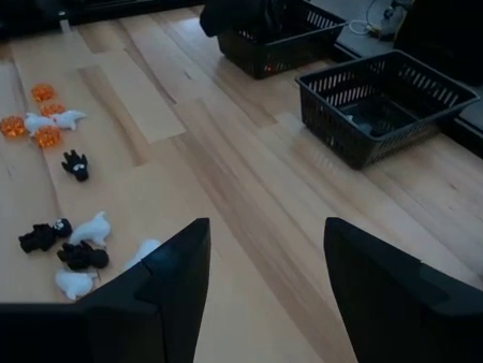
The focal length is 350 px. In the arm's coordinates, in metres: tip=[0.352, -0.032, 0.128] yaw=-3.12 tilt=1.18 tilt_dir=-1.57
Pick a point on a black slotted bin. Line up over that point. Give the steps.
Black slotted bin: pixel (377, 101)
Where the gripper would land: below the picture
Gap right in the picture ≈ 0.167 m
Gap up in the picture ≈ 0.296 m
Picture right, in the arm's axes = (cos(yaw), sin(yaw)) = (cos(-3.12), sin(-3.12)) = (-1.000, -0.022)
Picture up, in the arm's axes = (-sin(yaw), cos(yaw)) = (0.022, -1.000)
Move = gap right × picture right + gap up × picture up = 0.167 × (-1.000, -0.022) + 0.296 × (0.022, -1.000) = (-0.160, -0.300) m
New position = tip + move = (0.352, -0.032) + (-0.160, -0.300) = (0.192, -0.332) m
Length of the move = √((-0.160)² + (-0.300)²) = 0.340 m
Already lined up (within 0.02 m)? 0.340 ≥ 0.02, so no
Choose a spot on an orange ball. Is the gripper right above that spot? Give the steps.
Orange ball: pixel (48, 135)
Where the gripper would land: below the picture
Gap right in the picture ≈ -0.184 m
Gap up in the picture ≈ 0.200 m
Picture right, in the arm's axes = (cos(yaw), sin(yaw)) = (cos(-3.12), sin(-3.12)) = (-1.000, -0.022)
Picture up, in the arm's axes = (-sin(yaw), cos(yaw)) = (0.022, -1.000)
Move = gap right × picture right + gap up × picture up = -0.184 × (-1.000, -0.022) + 0.200 × (0.022, -1.000) = (0.188, -0.196) m
New position = tip + move = (0.352, -0.032) + (0.188, -0.196) = (0.540, -0.228) m
Length of the move = √(0.188² + (-0.196)²) = 0.272 m
Lined up (within 0.02 m)? 0.272 ≥ 0.02, so no
